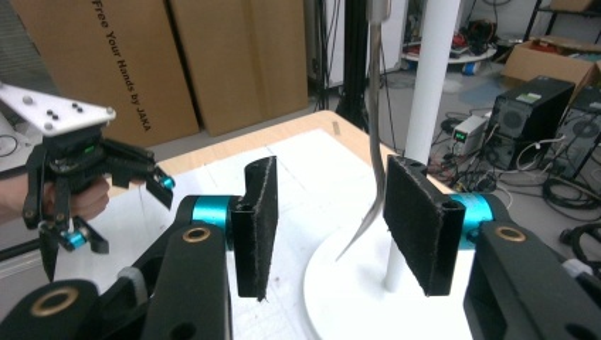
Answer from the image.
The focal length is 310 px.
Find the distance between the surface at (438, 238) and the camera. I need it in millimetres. Roughly 73 millimetres.
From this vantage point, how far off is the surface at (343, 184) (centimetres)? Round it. The surface at (343, 184) sits about 53 centimetres away.
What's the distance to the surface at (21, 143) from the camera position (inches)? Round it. The surface at (21, 143) sits about 72 inches away.
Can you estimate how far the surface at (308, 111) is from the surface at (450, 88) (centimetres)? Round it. The distance is about 118 centimetres.
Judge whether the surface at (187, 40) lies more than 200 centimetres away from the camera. no
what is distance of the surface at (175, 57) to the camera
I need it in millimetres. The depth is 1740 millimetres.
